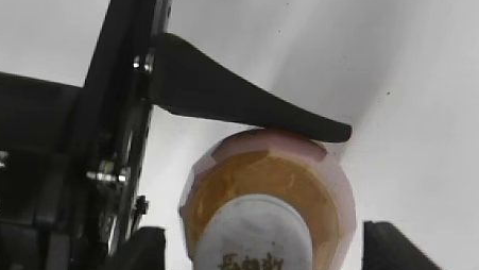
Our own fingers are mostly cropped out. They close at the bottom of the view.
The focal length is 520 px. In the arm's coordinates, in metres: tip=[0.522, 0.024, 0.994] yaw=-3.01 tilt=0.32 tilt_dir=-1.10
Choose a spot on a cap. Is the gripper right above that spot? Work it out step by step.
Cap: pixel (251, 260)
Spot straight below the gripper: (266, 255)
Offset right in the image ~ -0.003 m
Offset up in the image ~ -0.001 m
Image right, in the arm's axes = (cos(yaw), sin(yaw)) = (cos(-3.01), sin(-3.01)) = (-0.991, -0.131)
Image up, in the arm's axes = (-sin(yaw), cos(yaw)) = (0.131, -0.991)
Move = offset right * image right + offset up * image up = -0.003 * (-0.991, -0.131) + (-0.001) * (0.131, -0.991) = (0.003, 0.001) m
Goal = tip + move = (0.522, 0.024) + (0.003, 0.001) = (0.525, 0.025) m
Length of the move = sqrt(0.003**2 + 0.001**2) = 0.003 m
Lined up (within 0.02 m)? 0.003 < 0.02, so yes
